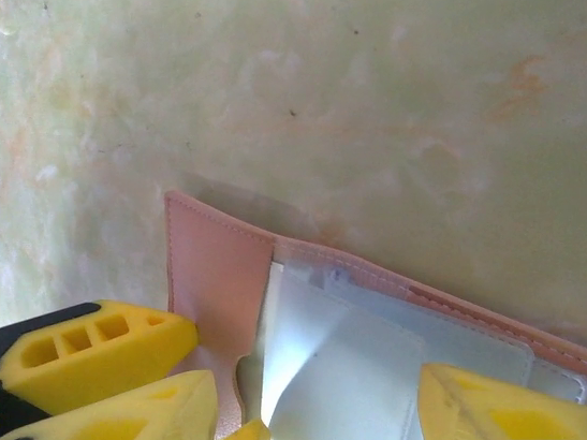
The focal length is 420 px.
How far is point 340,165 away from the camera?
0.404ft

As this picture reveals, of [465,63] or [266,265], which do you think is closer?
[465,63]

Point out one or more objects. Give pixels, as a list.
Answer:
- clear sleeves [338, 372]

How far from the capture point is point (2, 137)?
286 mm

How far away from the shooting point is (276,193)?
0.458 ft

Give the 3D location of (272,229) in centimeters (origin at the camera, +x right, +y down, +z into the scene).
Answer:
(-0.7, 0.3, 14.3)

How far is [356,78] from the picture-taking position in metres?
0.12

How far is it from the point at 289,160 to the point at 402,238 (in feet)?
0.15

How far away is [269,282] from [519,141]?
3.46 inches

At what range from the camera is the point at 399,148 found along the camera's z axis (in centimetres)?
11.1

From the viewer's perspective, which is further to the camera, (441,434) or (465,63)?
(465,63)

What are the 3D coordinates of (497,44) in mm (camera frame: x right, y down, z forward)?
(47, -40, 94)

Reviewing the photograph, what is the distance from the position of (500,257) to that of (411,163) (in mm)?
32

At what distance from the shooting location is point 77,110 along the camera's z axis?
0.716 ft

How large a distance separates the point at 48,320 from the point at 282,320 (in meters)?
0.08

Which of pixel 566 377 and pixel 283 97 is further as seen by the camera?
pixel 283 97

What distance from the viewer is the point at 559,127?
8.8cm

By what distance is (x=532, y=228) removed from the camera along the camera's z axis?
9.3 centimetres
